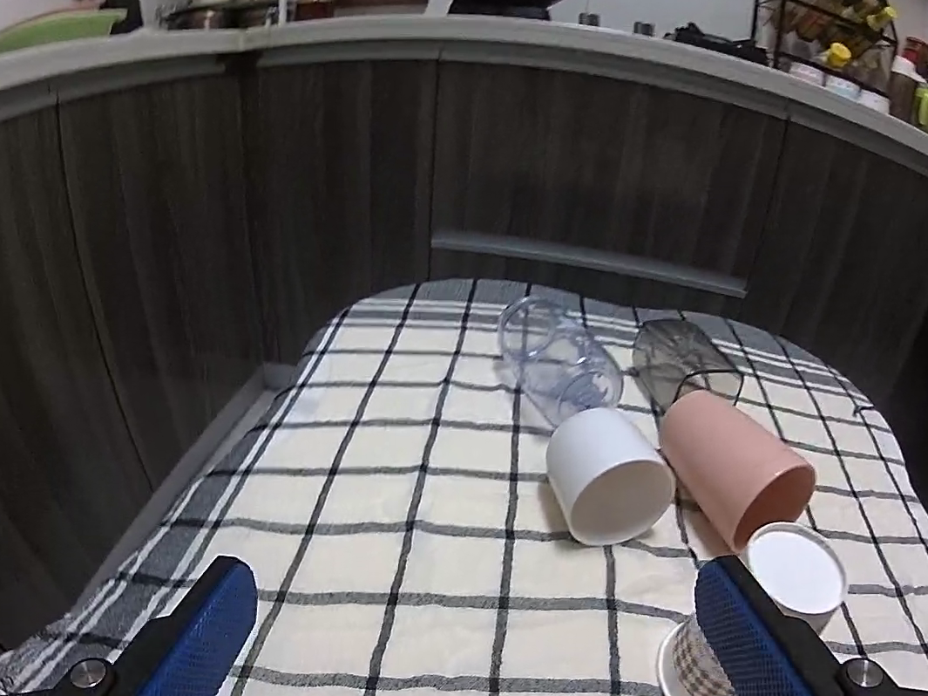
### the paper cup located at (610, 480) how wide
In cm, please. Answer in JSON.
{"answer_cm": 6.3}

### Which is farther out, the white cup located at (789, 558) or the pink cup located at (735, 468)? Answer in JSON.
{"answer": "pink cup"}

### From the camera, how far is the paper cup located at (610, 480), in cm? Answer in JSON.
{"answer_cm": 28.5}

